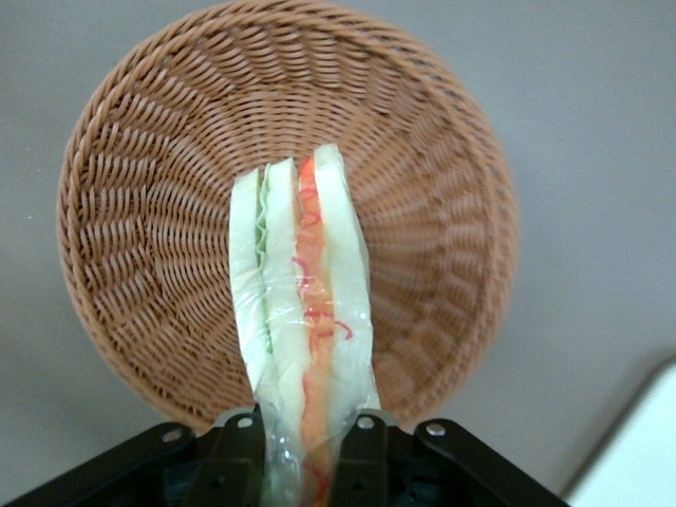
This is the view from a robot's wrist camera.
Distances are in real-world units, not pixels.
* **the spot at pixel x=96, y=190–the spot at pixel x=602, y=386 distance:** 400 millimeters
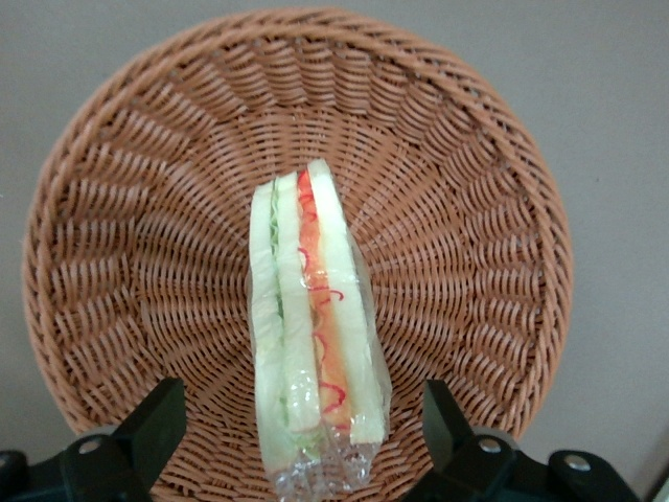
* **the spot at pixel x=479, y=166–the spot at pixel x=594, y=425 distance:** 211 millimeters
